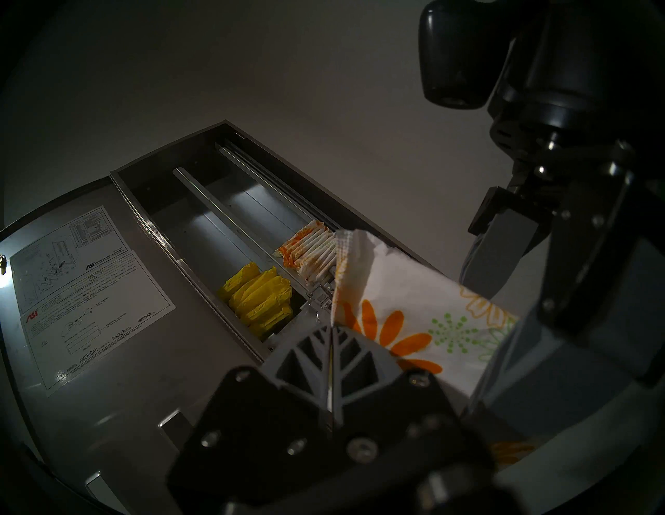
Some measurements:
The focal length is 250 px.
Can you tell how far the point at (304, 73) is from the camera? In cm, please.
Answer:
65.7 centimeters
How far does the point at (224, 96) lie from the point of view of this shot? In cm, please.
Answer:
74.2 centimeters
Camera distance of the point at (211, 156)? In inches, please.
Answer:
22.7 inches
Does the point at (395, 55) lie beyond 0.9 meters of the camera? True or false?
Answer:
False
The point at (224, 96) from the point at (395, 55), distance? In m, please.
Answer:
0.543 meters
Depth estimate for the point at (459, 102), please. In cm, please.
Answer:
9.2 centimeters
